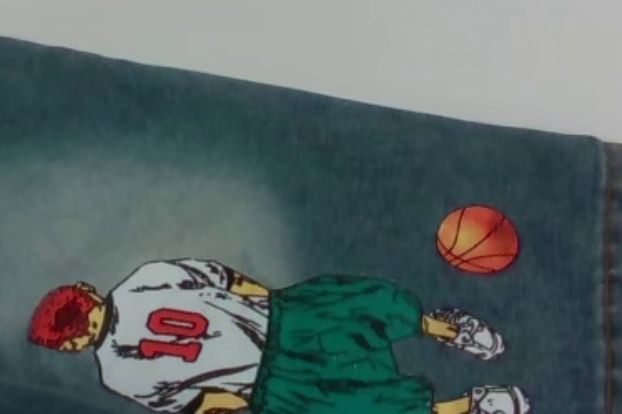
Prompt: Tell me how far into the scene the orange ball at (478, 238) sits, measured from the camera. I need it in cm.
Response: The camera is 34.9 centimetres from the orange ball at (478, 238).

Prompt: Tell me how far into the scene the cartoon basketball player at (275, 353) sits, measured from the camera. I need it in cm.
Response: The camera is 33.4 centimetres from the cartoon basketball player at (275, 353).

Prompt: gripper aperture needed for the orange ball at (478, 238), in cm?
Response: 2.7 centimetres

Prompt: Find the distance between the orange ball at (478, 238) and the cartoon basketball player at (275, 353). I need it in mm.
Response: That's roughly 82 millimetres.

